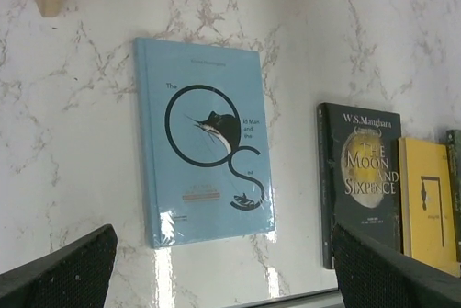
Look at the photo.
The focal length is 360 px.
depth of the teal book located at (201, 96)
Approximately 393mm.
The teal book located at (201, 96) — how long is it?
close to 213mm
